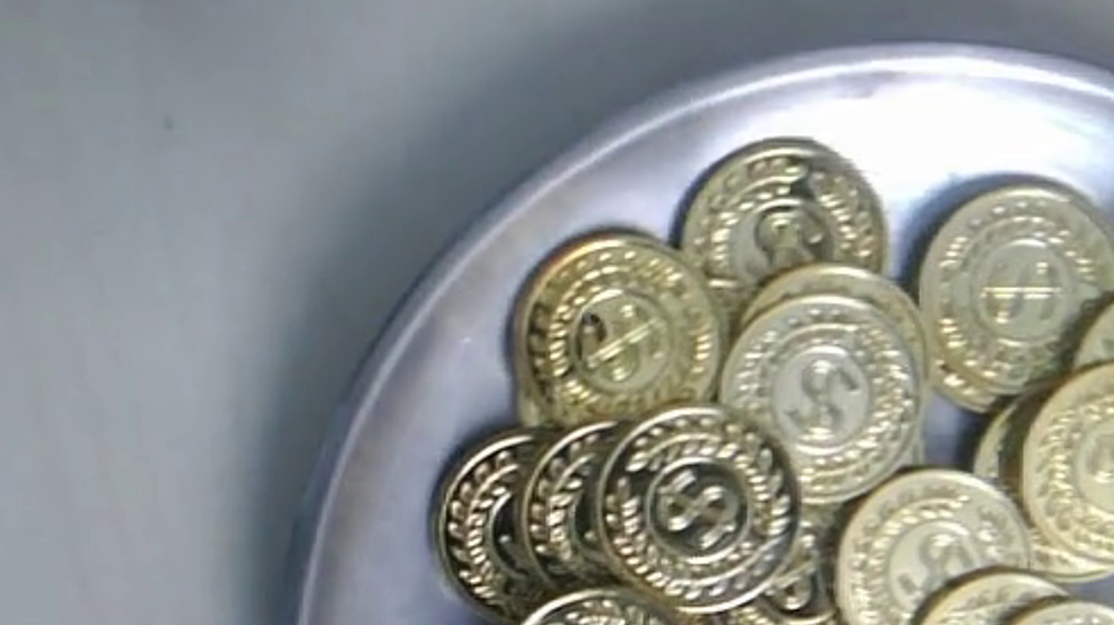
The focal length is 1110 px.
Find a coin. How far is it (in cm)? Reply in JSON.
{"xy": [698, 503], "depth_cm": 18.2}
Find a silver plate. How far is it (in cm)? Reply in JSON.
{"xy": [940, 123], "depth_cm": 18.3}
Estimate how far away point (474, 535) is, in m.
0.186
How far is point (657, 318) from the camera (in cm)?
18.3
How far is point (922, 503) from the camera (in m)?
0.186
